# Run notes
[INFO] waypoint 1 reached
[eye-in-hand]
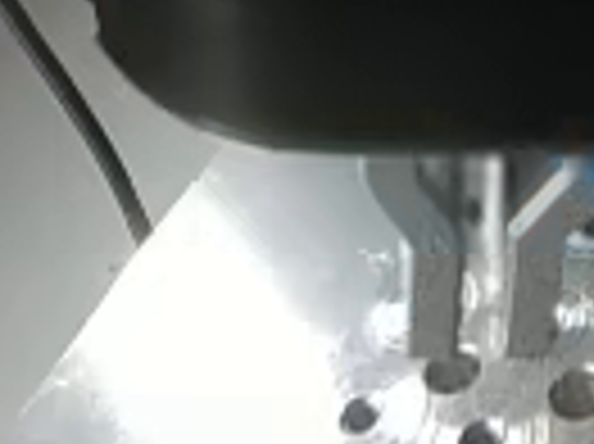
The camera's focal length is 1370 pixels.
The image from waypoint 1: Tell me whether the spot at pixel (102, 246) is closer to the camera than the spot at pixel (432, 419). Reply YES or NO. NO
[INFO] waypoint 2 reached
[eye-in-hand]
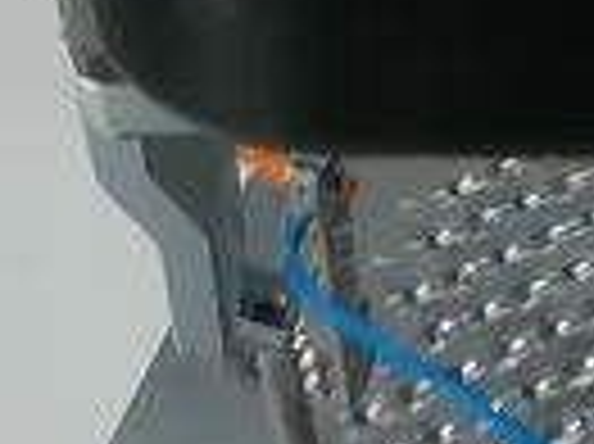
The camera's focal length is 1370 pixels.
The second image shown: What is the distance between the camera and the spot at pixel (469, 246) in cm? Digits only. 38.4
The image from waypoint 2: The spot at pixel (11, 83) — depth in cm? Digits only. 46.8
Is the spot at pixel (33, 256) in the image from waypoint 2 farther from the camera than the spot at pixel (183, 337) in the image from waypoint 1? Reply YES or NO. YES
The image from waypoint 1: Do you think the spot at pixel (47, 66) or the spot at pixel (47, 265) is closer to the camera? spot at pixel (47, 66)
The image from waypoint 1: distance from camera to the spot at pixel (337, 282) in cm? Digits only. 21.3
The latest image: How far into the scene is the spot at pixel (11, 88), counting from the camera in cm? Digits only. 46.7
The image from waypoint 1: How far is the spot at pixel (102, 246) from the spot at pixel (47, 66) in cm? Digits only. 114.6
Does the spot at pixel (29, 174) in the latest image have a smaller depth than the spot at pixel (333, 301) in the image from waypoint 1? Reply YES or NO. NO
